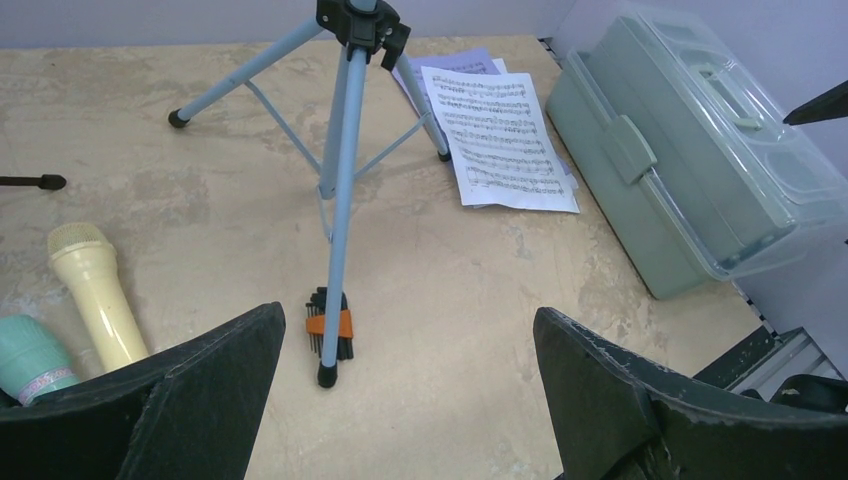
Prompt: If you cut the picture in two and binned the half without the yellow microphone at (83, 257), which half, left or right, did you bin?
Response: Right

Prompt: Suppose the picture is reflected across a vertical line. Would the mint-green microphone at (36, 374) then sit to the right or left of the light-blue tripod at (363, 22)?
Response: Right

Prompt: Is a right pan the correct fix for the yellow microphone at (83, 257) being off-centre?
Response: No

Prompt: From the viewpoint of someone standing in front of the camera but facing toward the lens, on which side, left or right, does the mint-green microphone at (36, 374) sit relative to the light-blue tripod at (363, 22)?
Response: Right

Prompt: With scissors working down from the picture's top, which of the mint-green microphone at (36, 374) or the light-blue tripod at (363, 22) do they reach first?
Response: The light-blue tripod

